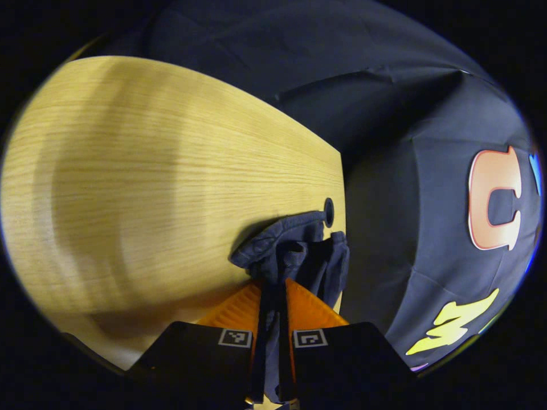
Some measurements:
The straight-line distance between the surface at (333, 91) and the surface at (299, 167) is thirty-six centimetres.
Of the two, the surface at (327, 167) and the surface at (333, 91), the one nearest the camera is the surface at (327, 167).
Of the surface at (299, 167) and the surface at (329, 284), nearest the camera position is the surface at (329, 284).
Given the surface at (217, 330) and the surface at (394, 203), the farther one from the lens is the surface at (394, 203).
